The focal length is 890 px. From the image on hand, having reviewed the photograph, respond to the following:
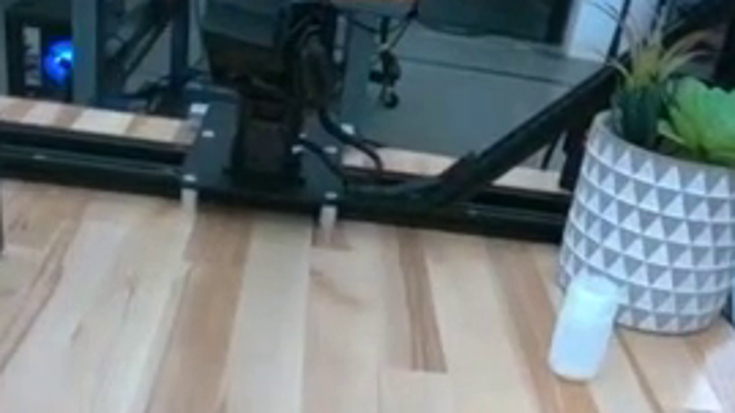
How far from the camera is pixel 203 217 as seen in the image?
0.69m

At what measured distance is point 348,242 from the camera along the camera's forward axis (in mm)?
688

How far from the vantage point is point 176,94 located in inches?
107.76

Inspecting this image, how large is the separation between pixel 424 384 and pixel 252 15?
29.0 cm

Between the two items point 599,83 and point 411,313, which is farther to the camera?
point 599,83

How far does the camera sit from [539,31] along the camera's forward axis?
4992 millimetres

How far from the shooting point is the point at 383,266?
0.66 m

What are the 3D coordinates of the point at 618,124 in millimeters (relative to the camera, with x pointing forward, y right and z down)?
(638, 181, -58)

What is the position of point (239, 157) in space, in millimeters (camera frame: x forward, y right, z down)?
(717, -100, -37)

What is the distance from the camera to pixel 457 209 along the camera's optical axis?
0.74 meters

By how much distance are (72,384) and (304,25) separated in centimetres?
32.0

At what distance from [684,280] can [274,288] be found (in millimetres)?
285

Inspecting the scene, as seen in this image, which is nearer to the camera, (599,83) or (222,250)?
(222,250)

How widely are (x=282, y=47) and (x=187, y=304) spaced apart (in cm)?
20.6

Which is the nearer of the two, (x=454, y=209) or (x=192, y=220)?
(x=192, y=220)

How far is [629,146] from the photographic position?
600 millimetres

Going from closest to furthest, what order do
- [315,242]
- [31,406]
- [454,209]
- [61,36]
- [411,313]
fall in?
[31,406] → [411,313] → [315,242] → [454,209] → [61,36]

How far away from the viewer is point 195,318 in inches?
21.65

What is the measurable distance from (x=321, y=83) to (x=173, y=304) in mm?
225

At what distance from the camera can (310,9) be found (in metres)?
0.67

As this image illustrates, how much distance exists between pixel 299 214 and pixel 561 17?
448.7 centimetres

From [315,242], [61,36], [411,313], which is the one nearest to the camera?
[411,313]

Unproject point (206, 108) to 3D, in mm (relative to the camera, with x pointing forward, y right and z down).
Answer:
(869, -151, -90)
